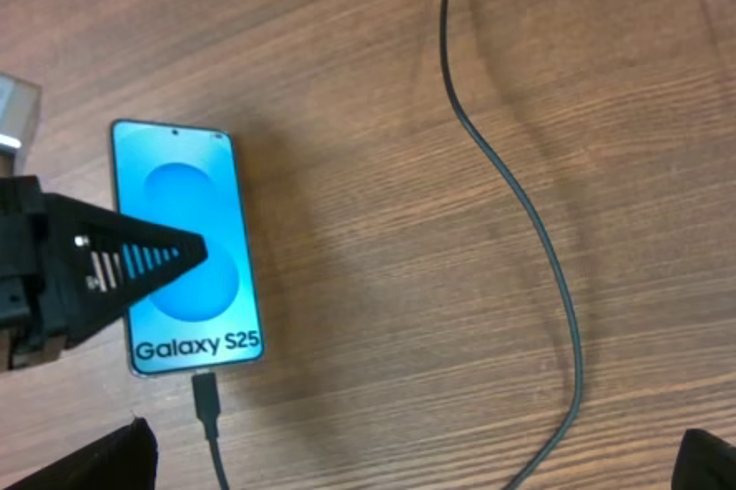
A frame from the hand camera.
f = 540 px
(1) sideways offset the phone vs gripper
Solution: 12.0cm left
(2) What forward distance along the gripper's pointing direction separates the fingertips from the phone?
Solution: roughly 17.4cm
